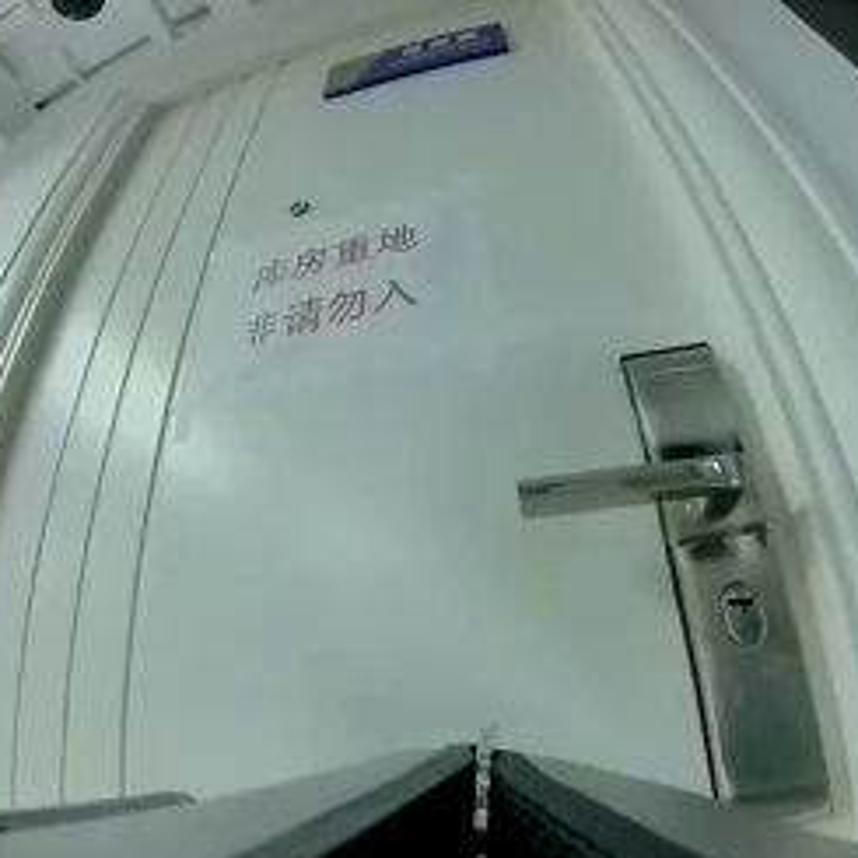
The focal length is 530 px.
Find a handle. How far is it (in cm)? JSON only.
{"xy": [632, 488], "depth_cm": 29.4}
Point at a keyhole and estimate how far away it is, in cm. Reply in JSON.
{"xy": [744, 628], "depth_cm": 30.5}
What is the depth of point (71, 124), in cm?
93.1
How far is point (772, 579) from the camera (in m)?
0.312
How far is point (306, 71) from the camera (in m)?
0.762
